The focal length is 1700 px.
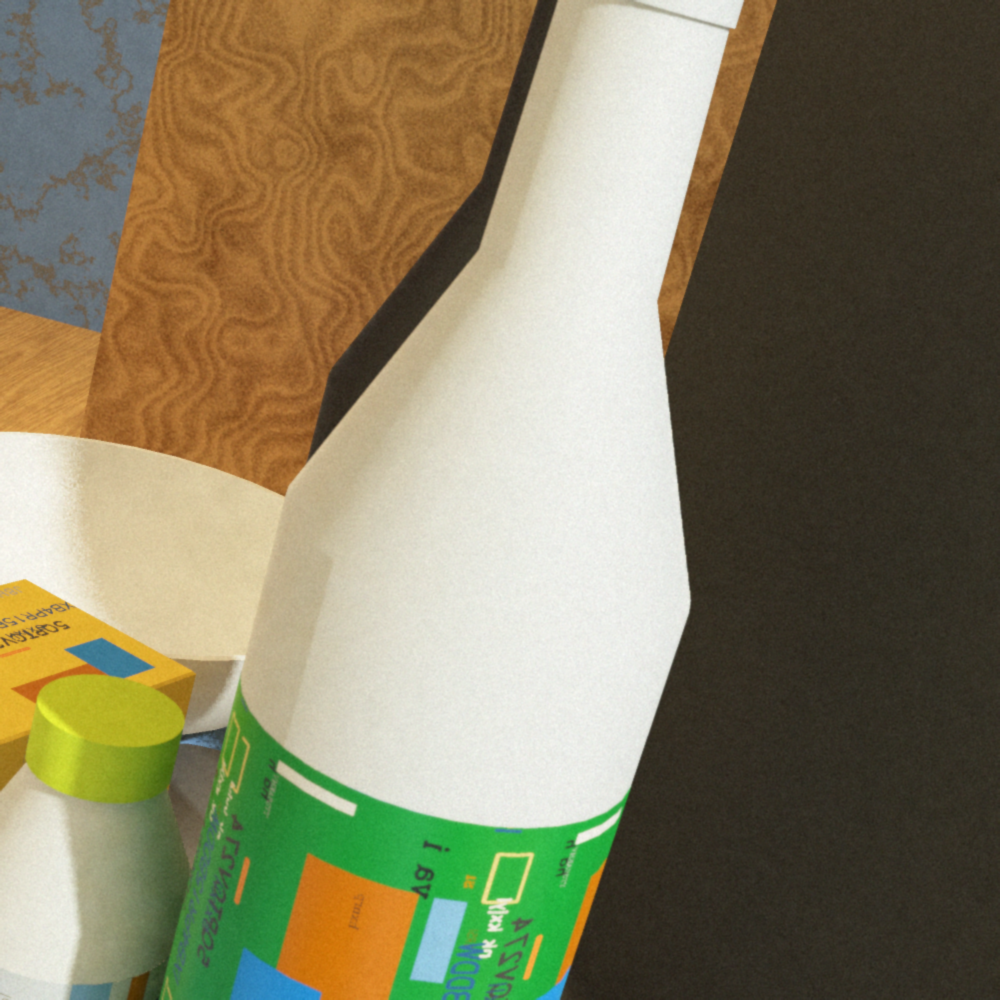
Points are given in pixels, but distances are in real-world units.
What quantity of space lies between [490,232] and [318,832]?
10.6cm

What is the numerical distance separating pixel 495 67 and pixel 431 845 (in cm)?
67.3

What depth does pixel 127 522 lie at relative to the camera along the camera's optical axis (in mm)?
693

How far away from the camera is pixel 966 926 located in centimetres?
39.6

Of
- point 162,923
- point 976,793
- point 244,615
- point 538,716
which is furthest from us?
point 244,615

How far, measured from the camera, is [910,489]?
424 mm

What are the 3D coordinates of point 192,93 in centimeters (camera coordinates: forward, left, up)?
(91.7, 16.6, 21.9)

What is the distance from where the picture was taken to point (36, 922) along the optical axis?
1.104 feet

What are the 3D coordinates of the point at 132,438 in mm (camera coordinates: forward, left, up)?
(977, 211, 35)

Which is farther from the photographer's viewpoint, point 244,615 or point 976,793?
point 244,615

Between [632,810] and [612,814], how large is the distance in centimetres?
21.1

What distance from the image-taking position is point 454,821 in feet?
0.94

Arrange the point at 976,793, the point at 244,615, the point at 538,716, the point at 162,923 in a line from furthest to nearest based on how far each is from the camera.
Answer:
the point at 244,615, the point at 976,793, the point at 162,923, the point at 538,716

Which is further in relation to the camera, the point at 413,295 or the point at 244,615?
the point at 244,615

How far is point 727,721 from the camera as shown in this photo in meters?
0.48

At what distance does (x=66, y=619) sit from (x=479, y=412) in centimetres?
25.1

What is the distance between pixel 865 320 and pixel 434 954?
22.2 centimetres

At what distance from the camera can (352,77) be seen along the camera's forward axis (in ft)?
2.97

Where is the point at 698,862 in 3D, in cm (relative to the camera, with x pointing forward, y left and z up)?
(48.4, -5.6, -10.3)

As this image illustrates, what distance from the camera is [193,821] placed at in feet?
1.80

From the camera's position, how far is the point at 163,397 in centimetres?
96.8

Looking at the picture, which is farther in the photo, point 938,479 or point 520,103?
point 938,479

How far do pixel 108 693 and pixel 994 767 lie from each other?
7.89 inches
